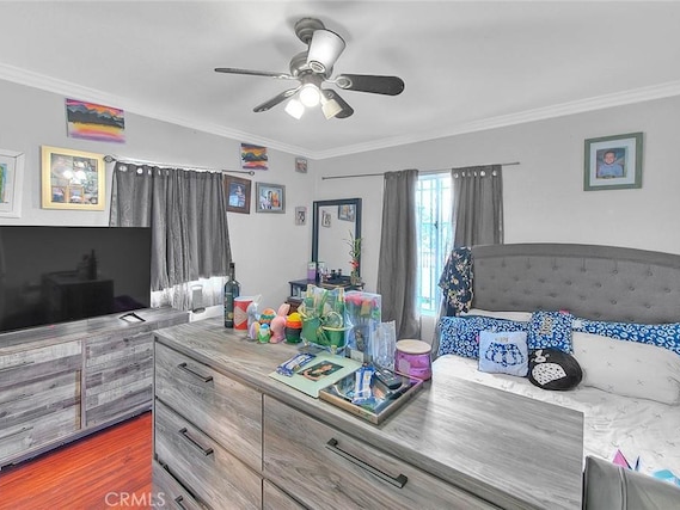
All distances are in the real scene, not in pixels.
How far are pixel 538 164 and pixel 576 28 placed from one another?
53.4 inches

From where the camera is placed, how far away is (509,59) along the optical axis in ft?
6.96

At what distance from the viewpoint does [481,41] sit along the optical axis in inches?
76.4

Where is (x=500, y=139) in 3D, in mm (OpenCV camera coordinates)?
(1495, -1082, 3186)

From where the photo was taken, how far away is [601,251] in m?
2.66

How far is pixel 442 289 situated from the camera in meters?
3.30

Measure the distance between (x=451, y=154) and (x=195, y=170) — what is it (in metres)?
2.57

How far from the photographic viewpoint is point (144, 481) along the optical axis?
205 centimetres

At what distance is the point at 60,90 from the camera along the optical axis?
2535mm

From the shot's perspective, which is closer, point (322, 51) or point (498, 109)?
point (322, 51)

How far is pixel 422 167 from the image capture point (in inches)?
146

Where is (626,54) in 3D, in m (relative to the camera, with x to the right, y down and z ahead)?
(1.72, -1.20, 2.04)

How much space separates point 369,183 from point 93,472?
3531 millimetres

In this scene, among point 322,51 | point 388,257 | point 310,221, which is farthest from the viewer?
point 310,221

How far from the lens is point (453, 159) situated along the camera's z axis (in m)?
3.47

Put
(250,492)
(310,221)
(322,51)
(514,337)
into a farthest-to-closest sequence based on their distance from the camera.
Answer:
(310,221) > (514,337) > (322,51) > (250,492)

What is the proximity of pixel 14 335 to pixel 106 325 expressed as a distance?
1.67 feet

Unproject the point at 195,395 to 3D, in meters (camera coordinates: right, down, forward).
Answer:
(-0.59, 0.57, 1.39)

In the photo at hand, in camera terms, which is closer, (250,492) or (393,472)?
(393,472)

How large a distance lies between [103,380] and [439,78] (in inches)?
126

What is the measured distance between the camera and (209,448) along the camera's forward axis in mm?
1328

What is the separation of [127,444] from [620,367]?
10.7 feet

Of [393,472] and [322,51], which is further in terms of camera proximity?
[322,51]
